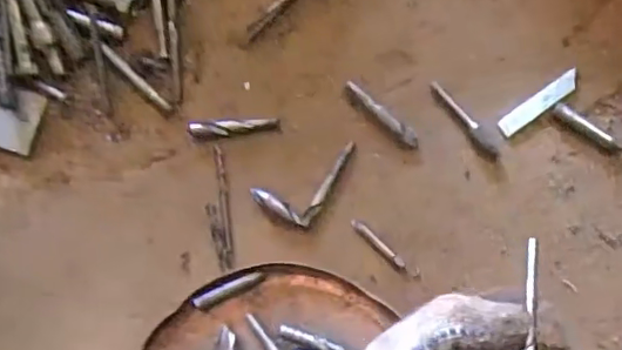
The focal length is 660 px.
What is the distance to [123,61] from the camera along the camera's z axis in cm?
46.5

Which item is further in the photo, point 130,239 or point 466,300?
point 130,239

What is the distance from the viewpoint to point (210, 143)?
0.459 meters

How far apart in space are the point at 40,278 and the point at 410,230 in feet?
0.818

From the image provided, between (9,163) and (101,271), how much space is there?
0.310ft

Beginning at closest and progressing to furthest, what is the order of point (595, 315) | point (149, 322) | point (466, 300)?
point (466, 300)
point (595, 315)
point (149, 322)

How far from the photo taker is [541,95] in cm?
42.4

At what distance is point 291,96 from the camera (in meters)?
0.462

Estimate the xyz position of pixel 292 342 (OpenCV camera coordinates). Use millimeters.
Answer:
(-11, 107, 422)

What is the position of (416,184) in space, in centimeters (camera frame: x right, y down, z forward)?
(7.1, 0.7, 43.8)

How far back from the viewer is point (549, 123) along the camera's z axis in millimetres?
423

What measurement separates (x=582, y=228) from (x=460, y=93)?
12.1cm

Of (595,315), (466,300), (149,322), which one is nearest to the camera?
(466,300)

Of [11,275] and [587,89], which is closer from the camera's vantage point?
[587,89]

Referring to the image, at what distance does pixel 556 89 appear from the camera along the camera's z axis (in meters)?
0.419

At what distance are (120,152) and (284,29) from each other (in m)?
0.137

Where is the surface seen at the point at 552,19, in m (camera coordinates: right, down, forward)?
(0.161, -0.104, 0.432)

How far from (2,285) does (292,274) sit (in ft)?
0.645

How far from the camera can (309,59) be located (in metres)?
0.459

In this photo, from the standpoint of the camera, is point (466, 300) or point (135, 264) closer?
point (466, 300)

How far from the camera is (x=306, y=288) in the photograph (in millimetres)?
433

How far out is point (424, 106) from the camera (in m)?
0.442

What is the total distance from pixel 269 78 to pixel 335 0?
0.068m
